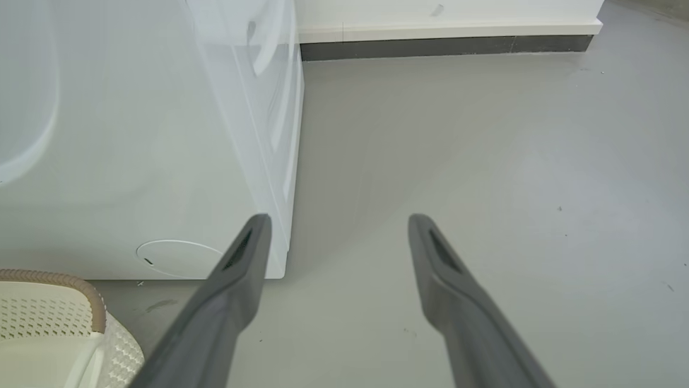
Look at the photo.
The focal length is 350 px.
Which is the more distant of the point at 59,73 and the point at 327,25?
point at 327,25
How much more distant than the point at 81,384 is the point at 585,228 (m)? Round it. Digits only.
0.27
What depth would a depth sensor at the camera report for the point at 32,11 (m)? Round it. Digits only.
0.20
